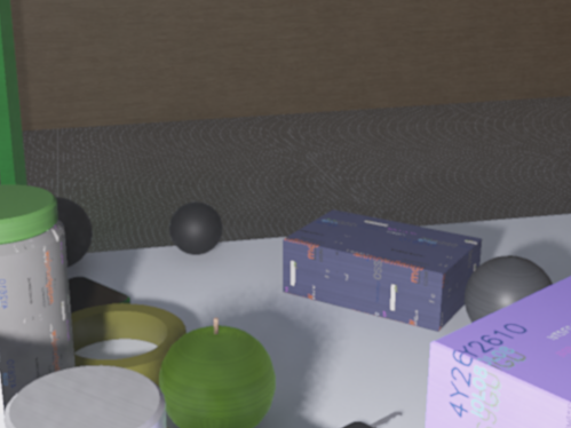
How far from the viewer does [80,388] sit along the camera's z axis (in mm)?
336

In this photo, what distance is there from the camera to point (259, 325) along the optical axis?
704 mm

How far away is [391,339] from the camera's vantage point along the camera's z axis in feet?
2.246

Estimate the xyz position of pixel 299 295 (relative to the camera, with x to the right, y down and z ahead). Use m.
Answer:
(0.012, 0.070, 0.756)

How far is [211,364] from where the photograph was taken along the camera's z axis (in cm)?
52.2

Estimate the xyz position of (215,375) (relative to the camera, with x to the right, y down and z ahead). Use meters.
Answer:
(-0.041, 0.095, 0.519)

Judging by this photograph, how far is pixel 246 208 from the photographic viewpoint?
2974 mm

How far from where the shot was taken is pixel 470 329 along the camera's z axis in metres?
0.349

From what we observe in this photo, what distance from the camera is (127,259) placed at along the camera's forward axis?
0.832m

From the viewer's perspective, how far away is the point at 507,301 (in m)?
0.644

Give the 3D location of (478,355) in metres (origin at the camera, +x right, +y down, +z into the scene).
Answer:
(0.071, 0.052, 0.329)

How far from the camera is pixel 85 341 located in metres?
0.665
